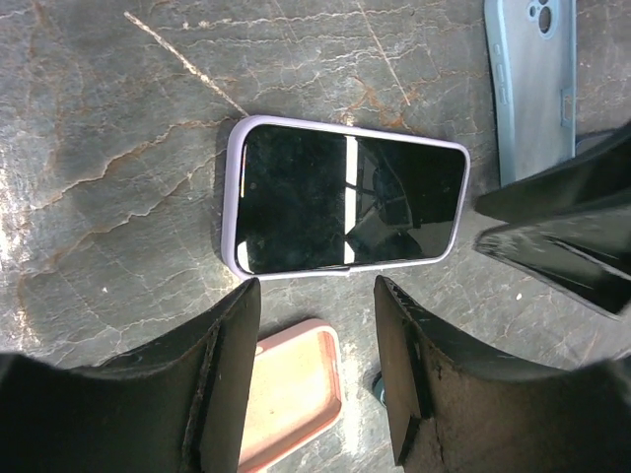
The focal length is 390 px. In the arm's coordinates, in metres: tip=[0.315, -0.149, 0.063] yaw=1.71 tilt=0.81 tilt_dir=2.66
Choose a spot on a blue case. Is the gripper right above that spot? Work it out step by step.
Blue case: at (533, 61)
Going straight down, the gripper lands at: (272, 259)
Gap right in the picture ≈ 0.198 m
Gap up in the picture ≈ 0.106 m
Picture right, in the arm's axes = (cos(yaw), sin(yaw)) = (cos(1.71), sin(1.71)) = (-0.139, 0.990)
Picture up, in the arm's axes = (-sin(yaw), cos(yaw)) = (-0.990, -0.139)
Move = gap right × picture right + gap up × picture up = 0.198 × (-0.139, 0.990) + 0.106 × (-0.990, -0.139) = (-0.132, 0.181) m
Target = tip + move = (0.315, -0.149) + (-0.132, 0.181) = (0.183, 0.032) m
Length of the move = √((-0.132)² + 0.181²) = 0.224 m
Lined up (within 0.02 m)? 0.224 ≥ 0.02, so no
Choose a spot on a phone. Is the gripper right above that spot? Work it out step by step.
Phone: at (325, 199)
Going straight down, the gripper lands at: (272, 259)
Gap right in the picture ≈ 0.029 m
Gap up in the picture ≈ 0.026 m
Picture right, in the arm's axes = (cos(yaw), sin(yaw)) = (cos(1.71), sin(1.71)) = (-0.139, 0.990)
Picture up, in the arm's axes = (-sin(yaw), cos(yaw)) = (-0.990, -0.139)
Move = gap right × picture right + gap up × picture up = 0.029 × (-0.139, 0.990) + 0.026 × (-0.990, -0.139) = (-0.030, 0.025) m
Target = tip + move = (0.315, -0.149) + (-0.030, 0.025) = (0.285, -0.124) m
Length of the move = √((-0.030)² + 0.025²) = 0.039 m
Lined up (within 0.02 m)? 0.039 ≥ 0.02, so no
